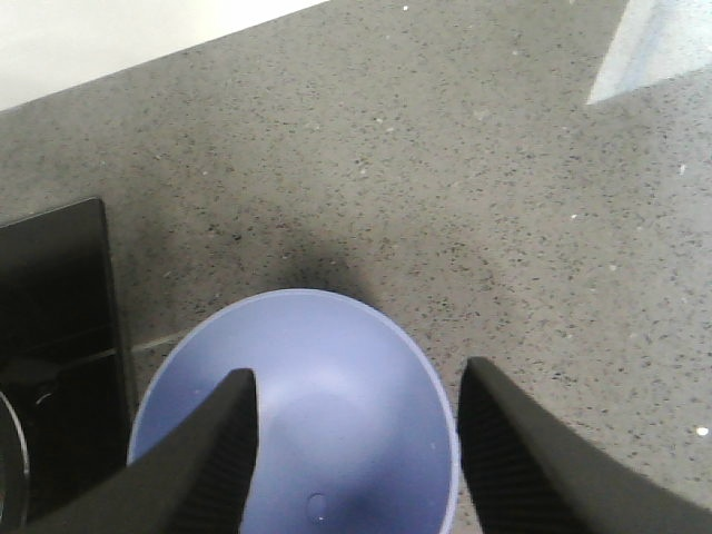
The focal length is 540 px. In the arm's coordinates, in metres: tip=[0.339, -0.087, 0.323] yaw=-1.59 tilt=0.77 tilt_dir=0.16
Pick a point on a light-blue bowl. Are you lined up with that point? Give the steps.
Light-blue bowl: at (359, 451)
Spot straight below the gripper: (422, 447)
Offset right in the picture ≈ -0.037 m
Offset up in the picture ≈ 0.000 m
Picture right, in the arm's axes = (cos(yaw), sin(yaw)) = (cos(-1.59), sin(-1.59)) = (-0.019, -1.000)
Picture up, in the arm's axes = (-sin(yaw), cos(yaw)) = (1.000, -0.019)
Move = offset right * picture right + offset up * picture up = -0.037 * (-0.019, -1.000) + 0.000 * (1.000, -0.019) = (0.001, 0.037) m
New position = tip + move = (0.339, -0.087) + (0.001, 0.037) = (0.340, -0.050) m
Distance to move = sqrt(0.001^2 + 0.037^2) = 0.037 m
Lined up (within 0.02 m)? 0.037 >= 0.02, so no
